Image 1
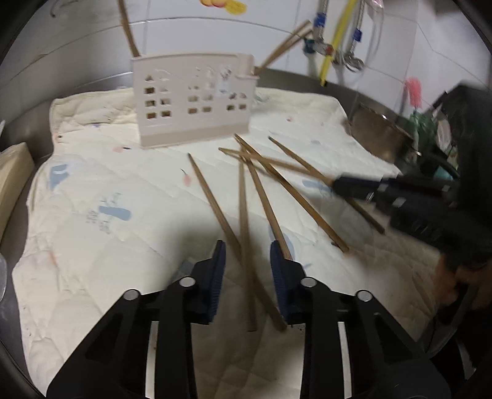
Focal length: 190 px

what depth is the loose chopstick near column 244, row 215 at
The camera is 19.3 cm from the loose chopstick near column 244, row 215.
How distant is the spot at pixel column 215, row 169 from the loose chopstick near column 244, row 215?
It's about 8.4 cm.
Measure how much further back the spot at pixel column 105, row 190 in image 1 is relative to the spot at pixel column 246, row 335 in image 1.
Close to 7.4 cm.
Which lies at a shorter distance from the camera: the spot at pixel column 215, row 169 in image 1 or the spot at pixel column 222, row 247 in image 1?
It's the spot at pixel column 222, row 247 in image 1.
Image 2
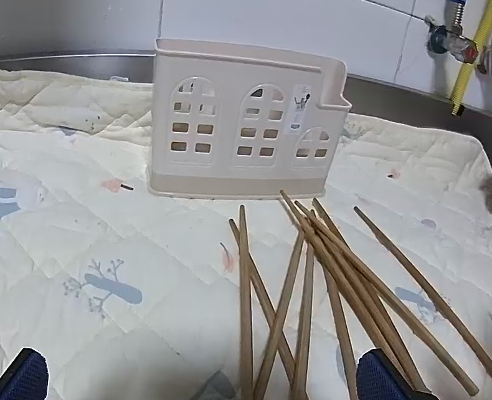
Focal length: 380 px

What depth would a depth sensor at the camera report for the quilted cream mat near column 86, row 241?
Roughly 29.4 cm.
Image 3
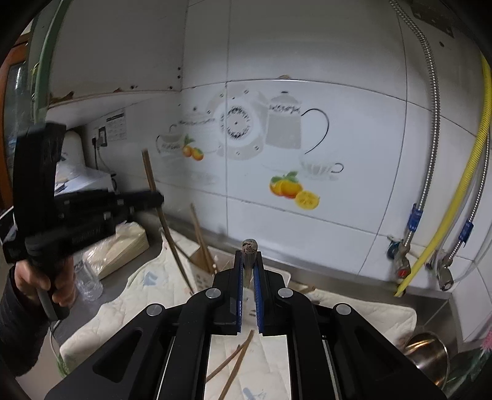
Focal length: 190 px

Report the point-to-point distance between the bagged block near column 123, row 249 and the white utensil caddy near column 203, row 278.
It comes to 33.7 cm.
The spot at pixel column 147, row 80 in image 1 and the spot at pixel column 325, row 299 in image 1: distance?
Roughly 28.2 cm.
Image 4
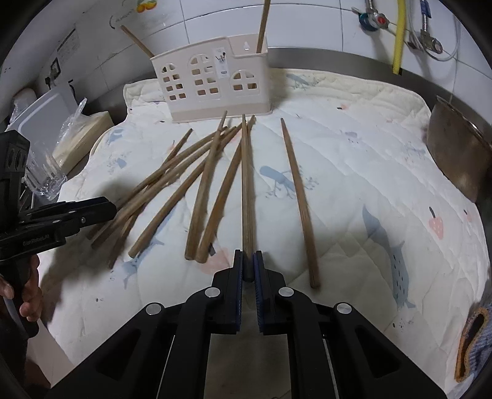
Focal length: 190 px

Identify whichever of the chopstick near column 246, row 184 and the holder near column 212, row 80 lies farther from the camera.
It's the holder.
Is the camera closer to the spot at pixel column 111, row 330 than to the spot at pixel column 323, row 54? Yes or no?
Yes.
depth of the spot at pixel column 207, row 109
The depth is 28.8 cm.
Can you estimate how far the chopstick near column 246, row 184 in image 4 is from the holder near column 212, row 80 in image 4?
Close to 19.8 cm.
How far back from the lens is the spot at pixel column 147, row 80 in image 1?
The depth is 18.6 cm.
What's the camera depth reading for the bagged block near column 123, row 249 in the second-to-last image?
It's roughly 49.8 cm from the lens.
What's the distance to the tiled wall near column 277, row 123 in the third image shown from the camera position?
Looks like 30.9 cm.
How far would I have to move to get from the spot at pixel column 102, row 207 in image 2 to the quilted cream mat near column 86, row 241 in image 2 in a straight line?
Around 5.0 cm.
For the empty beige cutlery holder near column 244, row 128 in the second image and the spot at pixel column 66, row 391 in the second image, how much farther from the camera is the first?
by 16.5 cm
